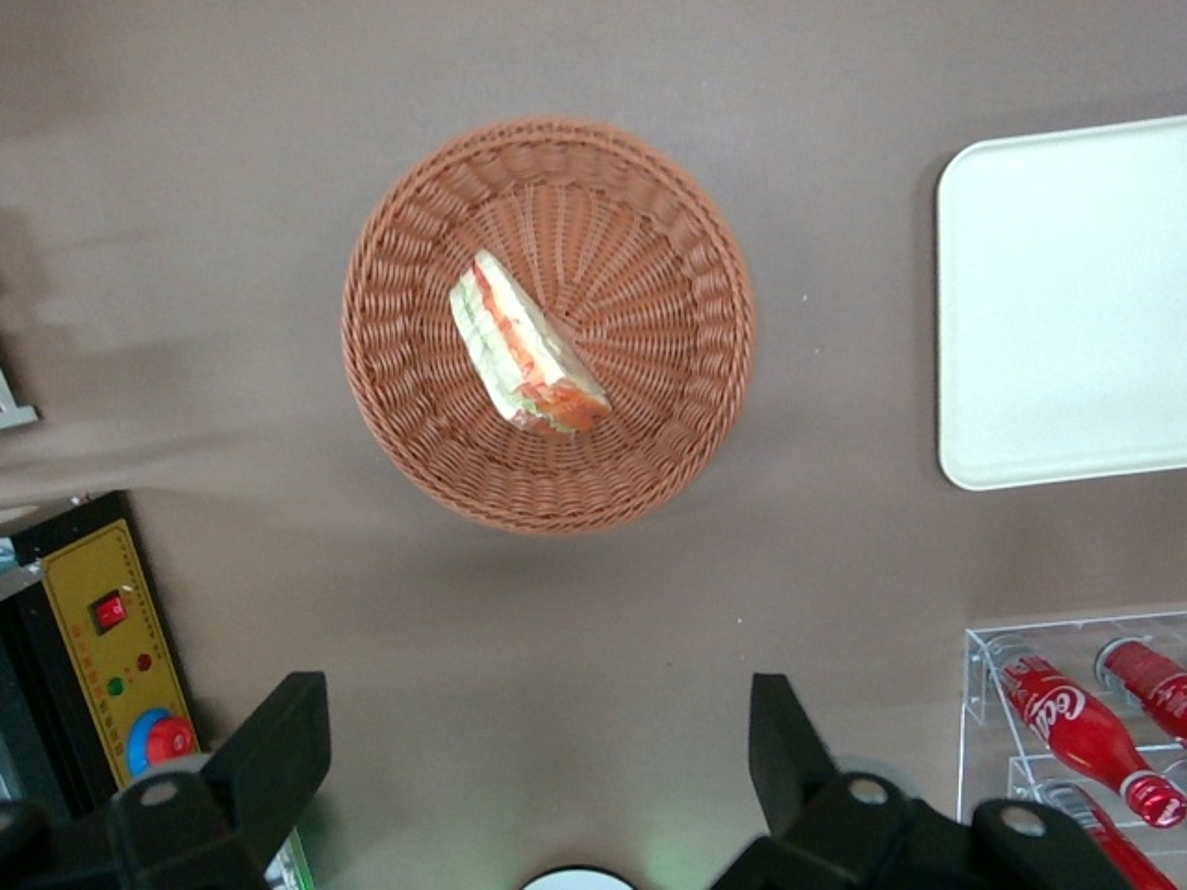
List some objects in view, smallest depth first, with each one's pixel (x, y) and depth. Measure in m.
wrapped sandwich: [529, 373]; 0.448 m
red soda bottle: [1076, 725]; 0.515 m
black and yellow machine: [93, 690]; 0.534 m
brown wicker basket: [631, 260]; 0.538 m
white tray: [1063, 254]; 0.542 m
red soda bottle: [1158, 683]; 0.560 m
clear plastic container: [1000, 755]; 0.649 m

